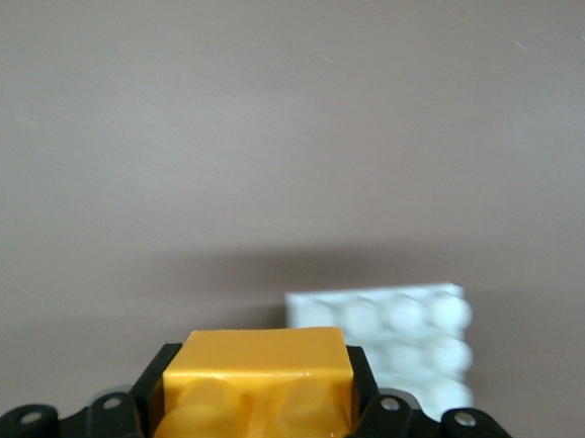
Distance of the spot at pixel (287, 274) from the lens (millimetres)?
The spot at pixel (287, 274) sits about 290 millimetres away.
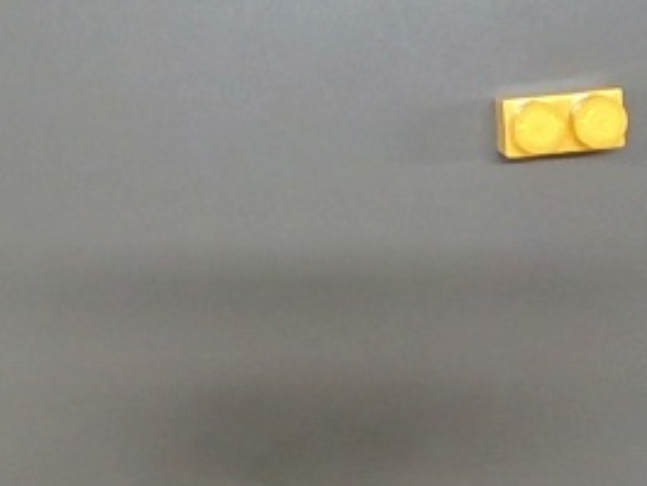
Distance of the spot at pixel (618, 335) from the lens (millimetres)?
The spot at pixel (618, 335) sits about 551 millimetres away.
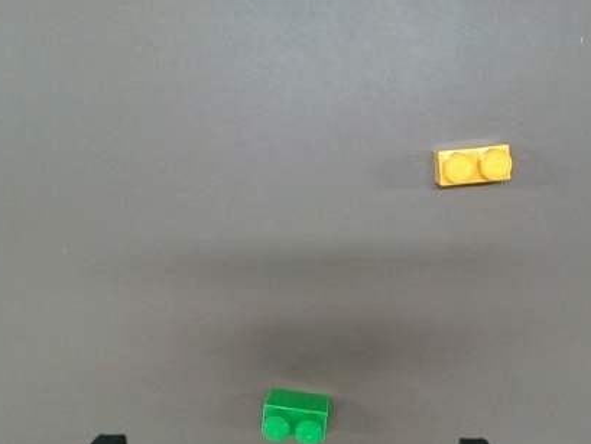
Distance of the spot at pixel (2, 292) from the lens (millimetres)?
The spot at pixel (2, 292) sits about 589 millimetres away.
